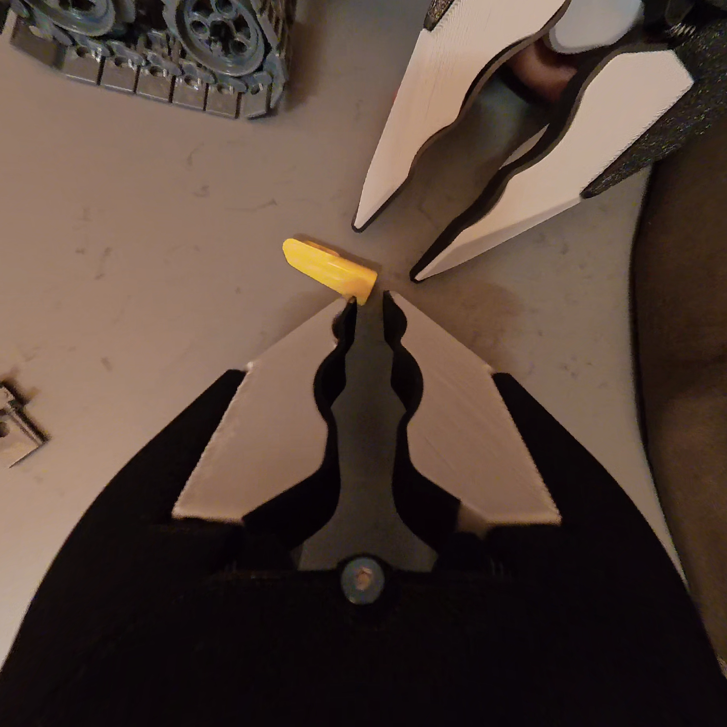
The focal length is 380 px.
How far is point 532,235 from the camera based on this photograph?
18.8cm

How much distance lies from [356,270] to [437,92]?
0.215 feet

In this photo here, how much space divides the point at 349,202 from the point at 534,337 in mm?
108

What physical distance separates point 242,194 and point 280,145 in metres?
0.028

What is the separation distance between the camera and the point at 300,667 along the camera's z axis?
0.155 feet

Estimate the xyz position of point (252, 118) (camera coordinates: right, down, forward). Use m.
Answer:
(-0.046, -0.103, 0.154)

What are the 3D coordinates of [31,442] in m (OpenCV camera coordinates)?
(-0.104, 0.024, 0.125)

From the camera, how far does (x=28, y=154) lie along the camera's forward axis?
0.131 m

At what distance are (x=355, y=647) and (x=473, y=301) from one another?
15.1 centimetres

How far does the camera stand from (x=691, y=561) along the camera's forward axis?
189mm

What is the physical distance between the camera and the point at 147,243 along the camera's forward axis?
5.51 inches

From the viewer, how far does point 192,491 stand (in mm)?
70

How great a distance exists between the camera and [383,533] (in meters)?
0.156

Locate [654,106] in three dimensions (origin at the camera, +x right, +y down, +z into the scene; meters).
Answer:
(0.089, -0.079, 0.110)

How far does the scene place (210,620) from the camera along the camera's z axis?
5.1 cm

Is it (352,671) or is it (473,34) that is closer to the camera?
(352,671)

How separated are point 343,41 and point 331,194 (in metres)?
0.077

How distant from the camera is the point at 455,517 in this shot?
0.222 feet
